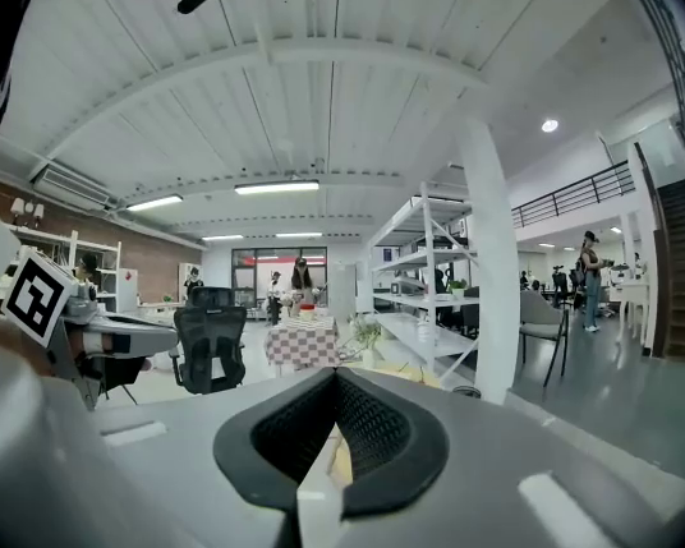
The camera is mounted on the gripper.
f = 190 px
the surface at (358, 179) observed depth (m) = 2.76
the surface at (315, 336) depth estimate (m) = 1.76
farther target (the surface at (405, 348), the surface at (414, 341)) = surface at (405, 348)
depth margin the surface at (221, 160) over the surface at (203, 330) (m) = 0.97
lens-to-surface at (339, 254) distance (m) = 4.86
